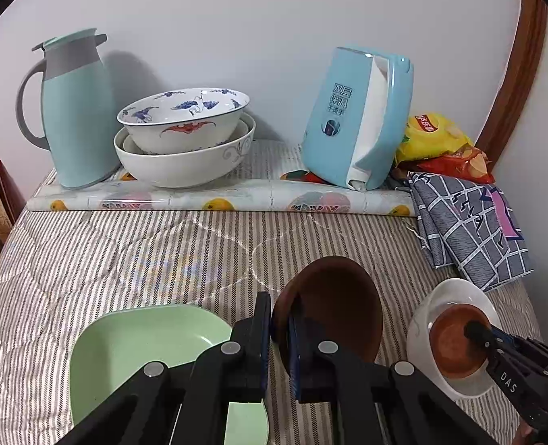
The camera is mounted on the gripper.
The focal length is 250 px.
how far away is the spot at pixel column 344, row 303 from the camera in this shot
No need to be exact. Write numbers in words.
Thirteen centimetres
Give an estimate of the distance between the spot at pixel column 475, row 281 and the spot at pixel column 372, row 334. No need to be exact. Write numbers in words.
Twenty-two centimetres
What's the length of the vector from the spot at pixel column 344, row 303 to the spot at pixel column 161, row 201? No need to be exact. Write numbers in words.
Twenty-four centimetres
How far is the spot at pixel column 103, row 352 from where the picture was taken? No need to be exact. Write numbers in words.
Fifteen centimetres
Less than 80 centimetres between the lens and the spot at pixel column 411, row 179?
Yes
